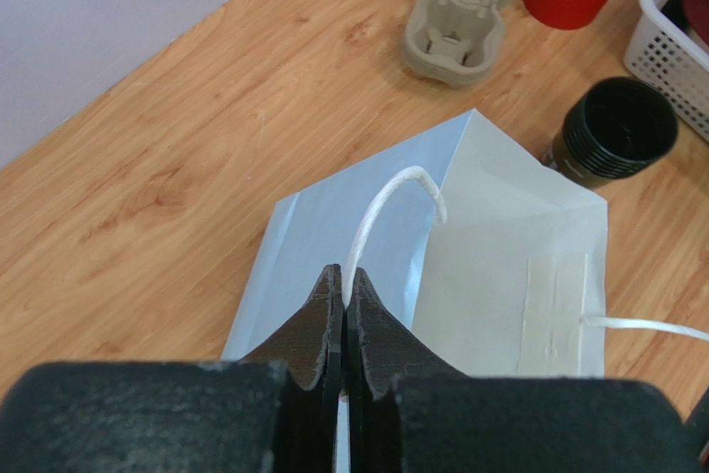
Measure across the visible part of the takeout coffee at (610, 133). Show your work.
Real size: about 9.4 cm
Edges: (569, 109), (658, 161)
Size in pixels = sqrt((658 - 569)^2 + (161 - 109)^2) = 103 px
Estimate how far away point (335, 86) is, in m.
0.56
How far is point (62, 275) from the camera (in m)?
0.48
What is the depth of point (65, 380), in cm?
3.3
